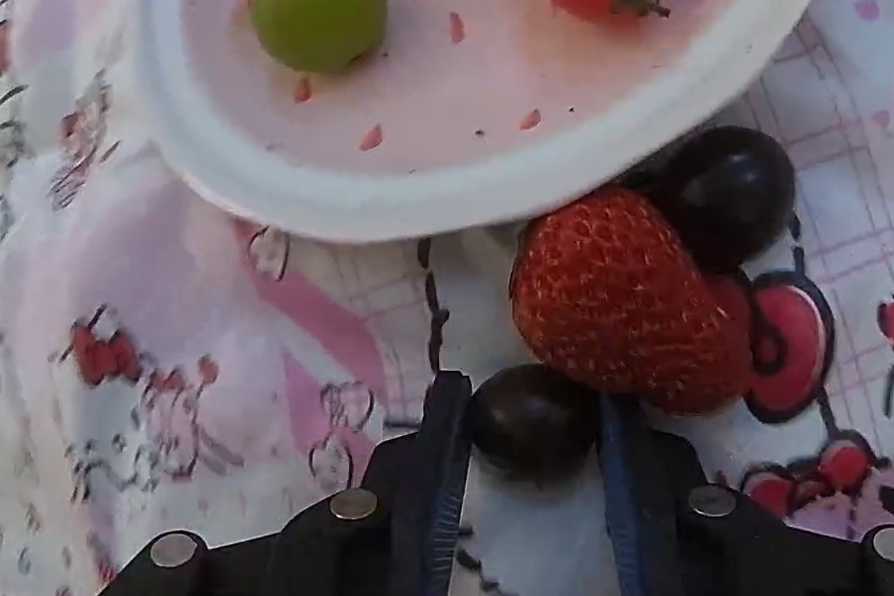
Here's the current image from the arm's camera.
Is the strawberry at [615, 306] narrow enough to fit between the fingers when they open to 10 mm?
nope
Holding the camera still, in which sideways direction must the strawberry at [615, 306] be moved to be centred in the image?
left
If the strawberry at [615, 306] marks the destination, how far should the plate at [494, 105] travel left/right, up/down and forward/back as the camera sees it?
21 mm right / 40 mm down / 37 mm back
